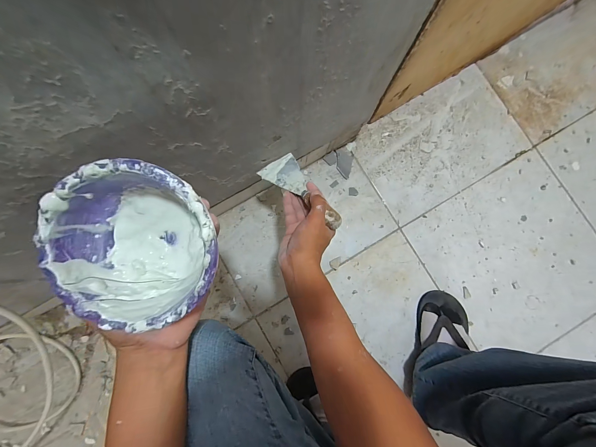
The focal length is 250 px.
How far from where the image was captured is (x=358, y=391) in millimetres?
266

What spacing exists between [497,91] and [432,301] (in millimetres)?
562

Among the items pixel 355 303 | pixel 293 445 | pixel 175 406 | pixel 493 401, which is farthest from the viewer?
pixel 355 303

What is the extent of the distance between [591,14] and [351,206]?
0.795m

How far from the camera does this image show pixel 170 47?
0.565 ft

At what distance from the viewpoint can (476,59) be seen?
635 mm

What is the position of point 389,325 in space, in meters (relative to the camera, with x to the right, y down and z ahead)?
(0.213, 0.237, 0.593)

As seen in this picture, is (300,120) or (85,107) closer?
(85,107)

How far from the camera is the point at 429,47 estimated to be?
42.6 centimetres

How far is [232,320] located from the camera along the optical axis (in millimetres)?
593

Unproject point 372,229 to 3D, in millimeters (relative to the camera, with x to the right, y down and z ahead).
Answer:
(180, 16, 618)

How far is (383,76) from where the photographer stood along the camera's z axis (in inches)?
15.00

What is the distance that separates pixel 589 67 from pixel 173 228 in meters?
1.052

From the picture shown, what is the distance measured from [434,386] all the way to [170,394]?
0.467m

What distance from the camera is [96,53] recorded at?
0.497 feet

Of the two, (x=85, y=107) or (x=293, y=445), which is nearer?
(x=85, y=107)

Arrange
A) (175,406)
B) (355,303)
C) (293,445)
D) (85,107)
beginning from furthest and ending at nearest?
(355,303) → (293,445) → (175,406) → (85,107)

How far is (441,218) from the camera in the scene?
0.618 metres

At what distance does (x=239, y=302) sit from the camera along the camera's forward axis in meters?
0.598

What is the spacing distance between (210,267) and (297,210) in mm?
245

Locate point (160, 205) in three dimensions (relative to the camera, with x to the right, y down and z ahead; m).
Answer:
(-0.128, -0.017, 0.236)

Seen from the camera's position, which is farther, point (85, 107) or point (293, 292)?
point (293, 292)

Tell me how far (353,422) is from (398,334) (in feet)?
1.267
